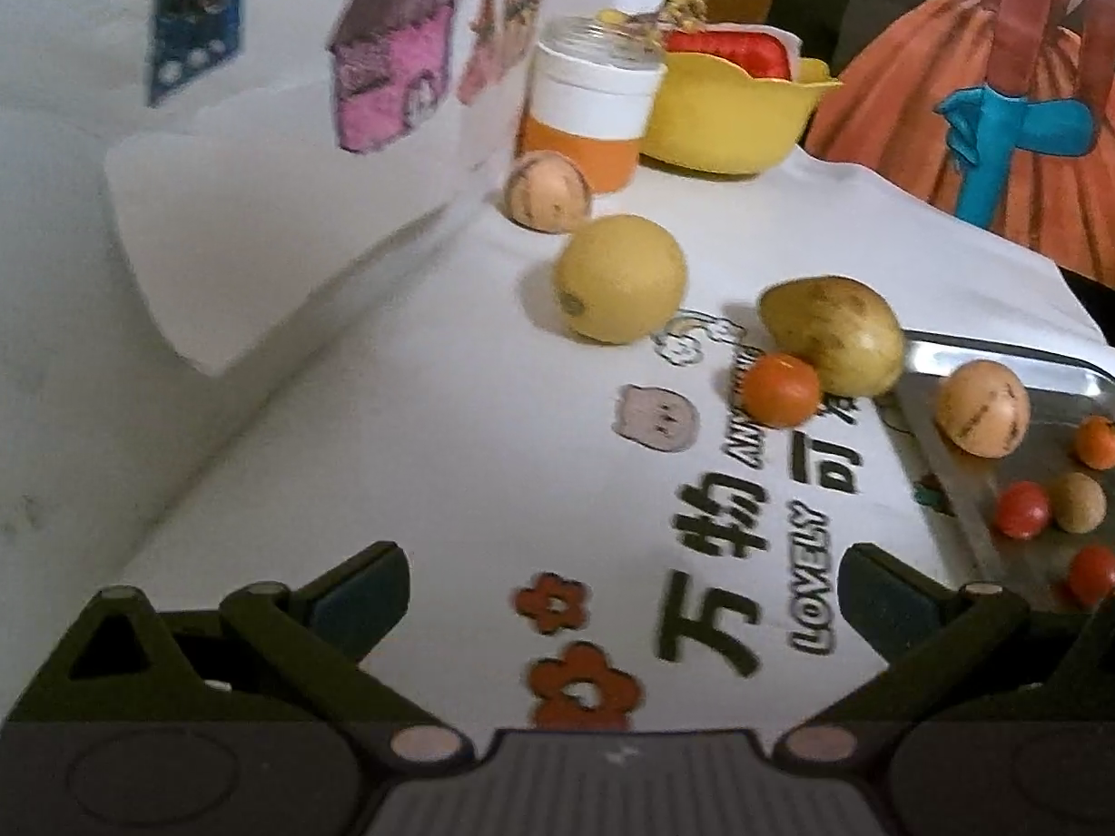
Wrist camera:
Operator: Would you advise leaving a smaller empty area for the small orange tangerine near <781, 392> than for the yellow lemon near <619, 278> on a desk?
Robot: yes
Operator: Suppose a gap were cut just big enough for the yellow lemon to drop through. Could the small orange tangerine near <781, 392> be dropped through it?
Robot: yes
Operator: When the small orange tangerine near <781, 392> is dragged toward the photo's centre, which side of it leads, right or left?
Robot: left
